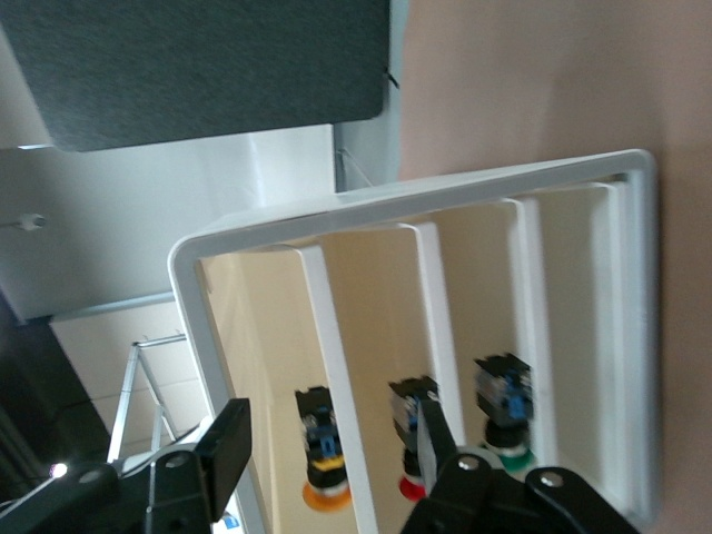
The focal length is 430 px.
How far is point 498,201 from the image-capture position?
26.2 centimetres

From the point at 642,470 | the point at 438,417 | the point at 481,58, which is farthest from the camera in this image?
the point at 481,58

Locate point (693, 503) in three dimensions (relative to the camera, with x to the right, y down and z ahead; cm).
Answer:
(22.8, 15.8, 29.3)

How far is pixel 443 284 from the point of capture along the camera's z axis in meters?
0.252

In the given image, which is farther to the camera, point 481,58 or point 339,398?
point 481,58

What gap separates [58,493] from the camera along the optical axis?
0.098 meters

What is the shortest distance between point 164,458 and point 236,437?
1.12 inches

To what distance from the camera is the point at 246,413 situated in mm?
151

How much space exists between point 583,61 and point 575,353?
0.714 ft

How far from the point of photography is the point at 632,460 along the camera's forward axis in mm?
317

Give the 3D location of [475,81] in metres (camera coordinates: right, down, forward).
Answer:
(0.124, -0.203, 0.459)

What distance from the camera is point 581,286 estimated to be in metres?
0.313

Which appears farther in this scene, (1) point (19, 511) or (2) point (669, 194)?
(2) point (669, 194)

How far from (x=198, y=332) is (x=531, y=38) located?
14.02 inches

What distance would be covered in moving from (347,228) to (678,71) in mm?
217

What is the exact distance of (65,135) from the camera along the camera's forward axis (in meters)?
2.364

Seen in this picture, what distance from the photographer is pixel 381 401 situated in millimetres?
292
